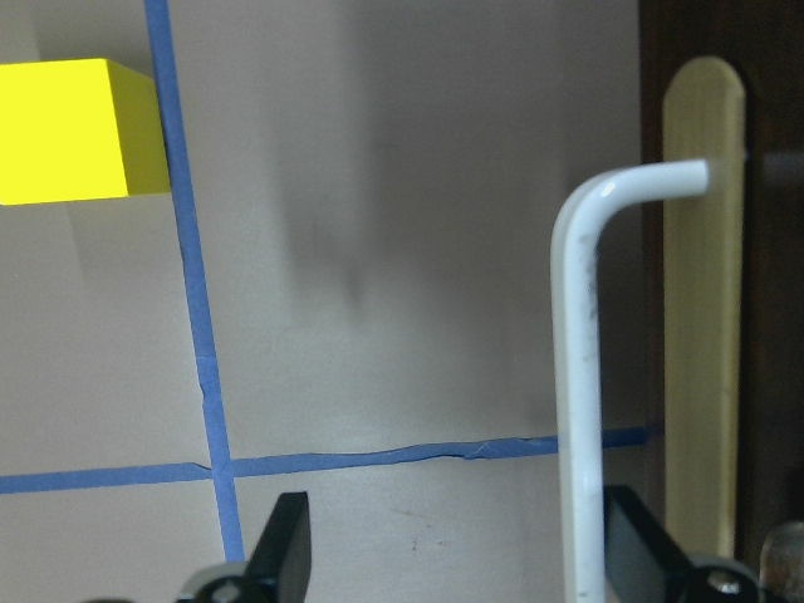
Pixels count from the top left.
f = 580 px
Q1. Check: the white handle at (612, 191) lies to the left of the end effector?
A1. No

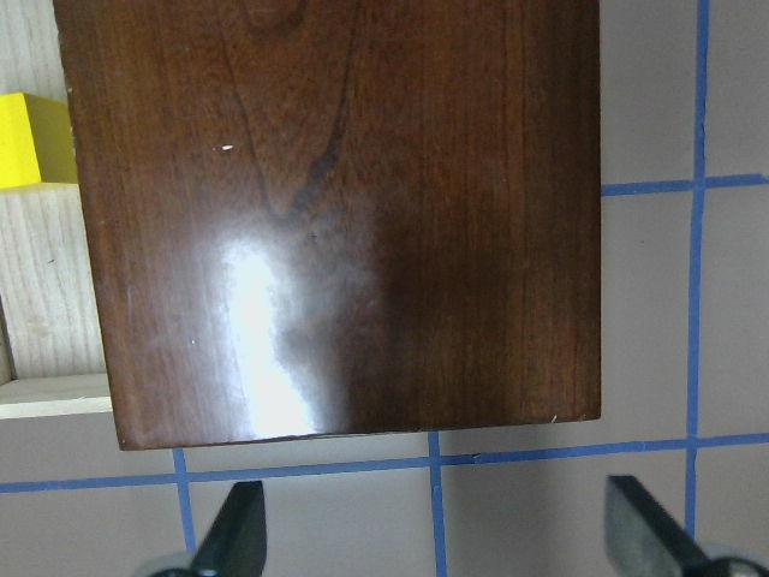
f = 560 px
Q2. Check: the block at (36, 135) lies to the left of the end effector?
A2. Yes

